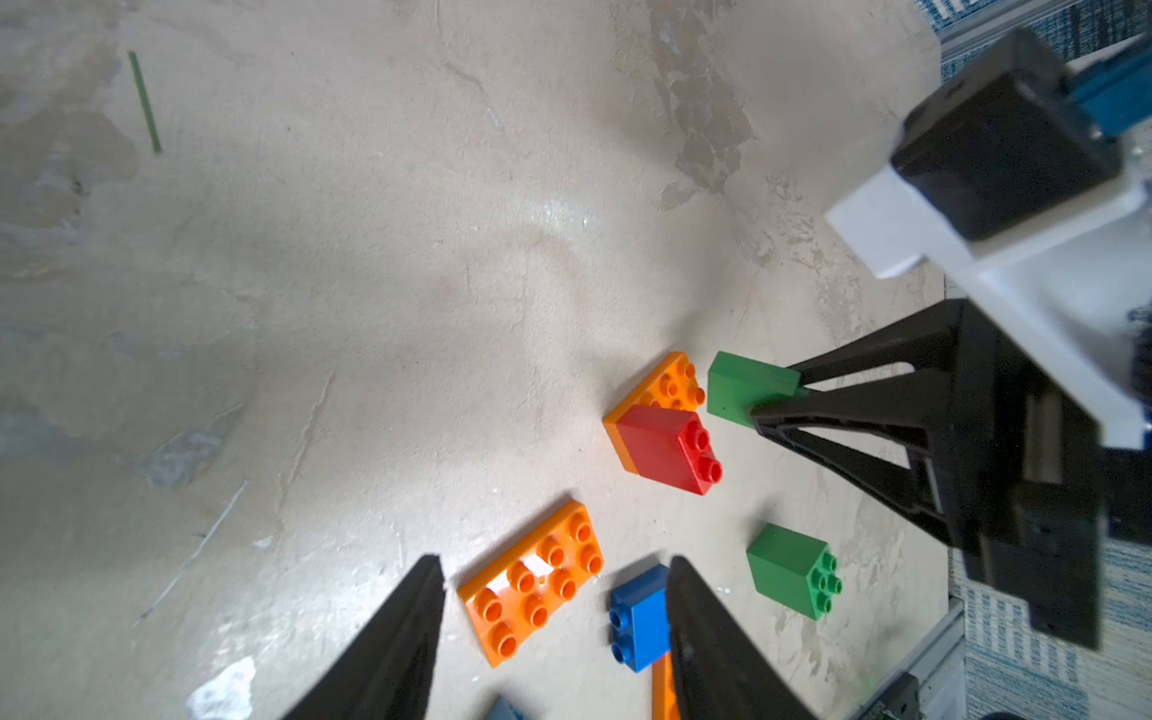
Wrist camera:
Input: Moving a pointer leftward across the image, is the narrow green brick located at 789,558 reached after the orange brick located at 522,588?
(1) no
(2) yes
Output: 1
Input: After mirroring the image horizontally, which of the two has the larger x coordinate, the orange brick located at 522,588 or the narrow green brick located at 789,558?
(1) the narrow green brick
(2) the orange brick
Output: 2
